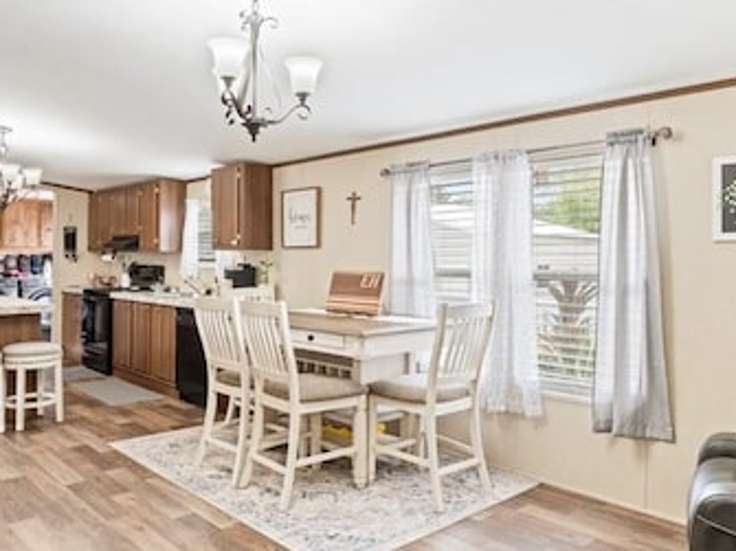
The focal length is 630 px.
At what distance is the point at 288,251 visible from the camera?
5576 mm

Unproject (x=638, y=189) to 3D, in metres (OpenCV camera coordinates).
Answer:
(1.40, -0.45, 3.29)

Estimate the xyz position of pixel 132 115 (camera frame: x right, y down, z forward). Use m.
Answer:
(-1.68, -1.15, 4.35)

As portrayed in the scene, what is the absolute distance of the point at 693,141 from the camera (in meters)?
3.18

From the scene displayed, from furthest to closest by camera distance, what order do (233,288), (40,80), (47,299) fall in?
(47,299), (233,288), (40,80)

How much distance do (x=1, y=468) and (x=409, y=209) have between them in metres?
3.10

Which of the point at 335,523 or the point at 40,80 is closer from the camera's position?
the point at 335,523

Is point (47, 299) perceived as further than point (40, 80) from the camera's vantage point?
Yes

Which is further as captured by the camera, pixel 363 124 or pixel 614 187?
pixel 363 124

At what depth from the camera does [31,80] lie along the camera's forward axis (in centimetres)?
378

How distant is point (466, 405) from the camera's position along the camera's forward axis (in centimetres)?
365

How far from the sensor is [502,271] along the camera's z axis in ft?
12.8

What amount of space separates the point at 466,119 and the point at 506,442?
2.04m

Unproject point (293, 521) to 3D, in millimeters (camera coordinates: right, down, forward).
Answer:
(-376, 1210, 3139)

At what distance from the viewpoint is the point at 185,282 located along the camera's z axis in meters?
6.49

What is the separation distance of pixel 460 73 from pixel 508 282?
4.43ft

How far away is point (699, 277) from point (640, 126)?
2.77 ft

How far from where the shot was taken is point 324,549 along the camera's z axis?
2.86 meters

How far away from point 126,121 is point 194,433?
93.1 inches

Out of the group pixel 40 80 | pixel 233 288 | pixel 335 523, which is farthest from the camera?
pixel 233 288

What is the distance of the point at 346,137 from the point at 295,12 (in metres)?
1.99

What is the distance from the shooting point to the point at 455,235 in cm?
429

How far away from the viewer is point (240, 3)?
2489 mm
